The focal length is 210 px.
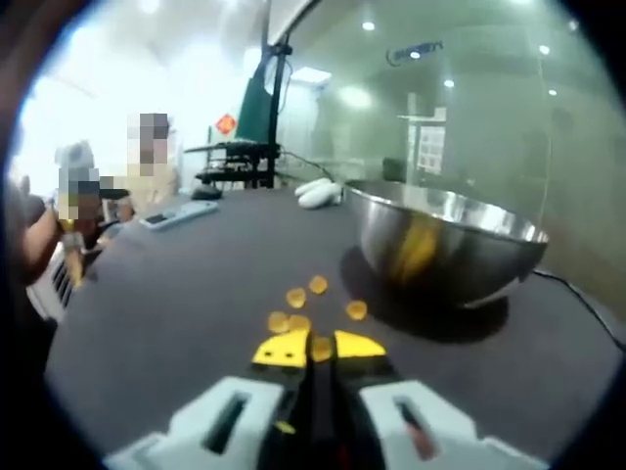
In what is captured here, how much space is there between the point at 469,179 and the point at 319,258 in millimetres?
421

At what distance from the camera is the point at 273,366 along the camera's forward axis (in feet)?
0.227

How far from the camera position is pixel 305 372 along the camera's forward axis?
6.8cm

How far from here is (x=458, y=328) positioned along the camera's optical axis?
0.128 m

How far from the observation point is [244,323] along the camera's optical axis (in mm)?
128

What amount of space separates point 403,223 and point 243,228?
0.257 metres

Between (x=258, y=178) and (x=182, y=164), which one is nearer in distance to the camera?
(x=258, y=178)

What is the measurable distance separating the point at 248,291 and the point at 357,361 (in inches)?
4.59

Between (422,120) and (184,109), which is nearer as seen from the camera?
(422,120)

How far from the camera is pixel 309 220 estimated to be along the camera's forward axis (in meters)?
0.362

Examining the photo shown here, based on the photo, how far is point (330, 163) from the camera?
0.932m

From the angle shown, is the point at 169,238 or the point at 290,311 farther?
the point at 169,238

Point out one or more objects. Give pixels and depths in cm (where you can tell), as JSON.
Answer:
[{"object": "stainless steel bowl", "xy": [445, 245], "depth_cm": 8.9}, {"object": "dark worktop", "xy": [146, 313]}]

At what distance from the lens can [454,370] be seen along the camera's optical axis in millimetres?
91

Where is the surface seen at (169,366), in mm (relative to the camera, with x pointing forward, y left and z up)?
(78, 90, -76)

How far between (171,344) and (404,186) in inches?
11.08

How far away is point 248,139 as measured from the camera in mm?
703

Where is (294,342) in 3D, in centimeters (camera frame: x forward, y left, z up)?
(9.2, 1.3, -5.2)
